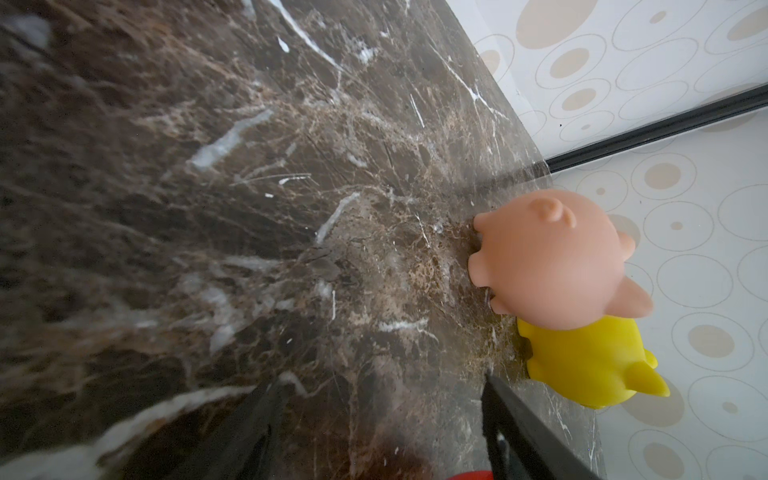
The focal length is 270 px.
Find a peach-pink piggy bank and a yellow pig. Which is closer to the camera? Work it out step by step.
Peach-pink piggy bank: at (553, 254), depth ≈ 19.3 cm
Yellow pig: at (593, 362), depth ≈ 25.5 cm
Compare the depths: 19.3 < 25.5
Answer: peach-pink piggy bank
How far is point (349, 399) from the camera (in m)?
0.123
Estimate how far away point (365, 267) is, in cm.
14.5
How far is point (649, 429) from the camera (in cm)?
57.2
